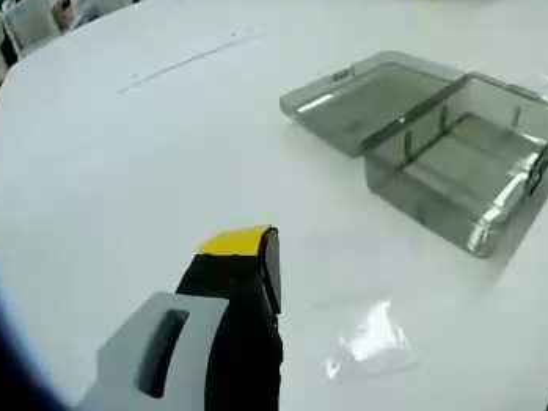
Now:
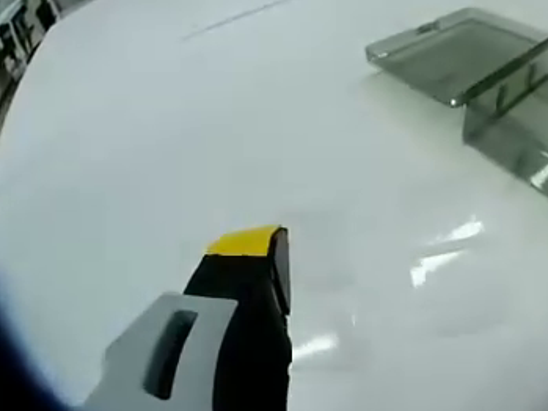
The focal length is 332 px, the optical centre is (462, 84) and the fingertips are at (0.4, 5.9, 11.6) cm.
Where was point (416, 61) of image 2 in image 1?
[327, 110]
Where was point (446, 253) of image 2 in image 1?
[355, 303]
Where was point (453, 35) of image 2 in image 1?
[371, 80]
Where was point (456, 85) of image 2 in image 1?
[361, 133]
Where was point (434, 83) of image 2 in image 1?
[338, 133]
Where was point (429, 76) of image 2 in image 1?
[334, 125]
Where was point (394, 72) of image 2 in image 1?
[304, 123]
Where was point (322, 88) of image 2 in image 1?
[242, 140]
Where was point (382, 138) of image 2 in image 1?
[293, 189]
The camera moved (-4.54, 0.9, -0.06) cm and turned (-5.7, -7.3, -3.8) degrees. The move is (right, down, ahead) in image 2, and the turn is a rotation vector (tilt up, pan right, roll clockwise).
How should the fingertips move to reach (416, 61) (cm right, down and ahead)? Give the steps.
Same point in image 1: (327, 110)
Lens distortion: too large to triangulate
Depth ≈ 30.2 cm
Right of the camera = (x − centre x) × depth ÷ focal length = (416 − 462) × 30.2 ÷ 332 = -4.2 cm
Down from the camera = (y − centre y) × depth ÷ focal length = (61 − 84) × 30.2 ÷ 332 = -2.1 cm
From the fingertips = (right, down, depth) − fingertips = (-4.2, -2.1, 30.2) − (0.4, 5.9, 11.6) = (-4.6, -8.0, 18.6) cm
Is that point where the fingertips would close? no
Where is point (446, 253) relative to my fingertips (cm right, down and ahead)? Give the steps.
Same point in image 1: (355, 303)
Lens distortion: too large to triangulate
Depth ≈ 18.4 cm
Right of the camera ≈ -1.0 cm
Down from the camera ≈ 10.3 cm
From the fingertips = (right, down, depth) − fingertips = (-1.0, 10.3, 18.4) − (0.4, 5.9, 11.6) = (-1.4, 4.4, 6.8) cm
Is that point where the fingertips would close? no
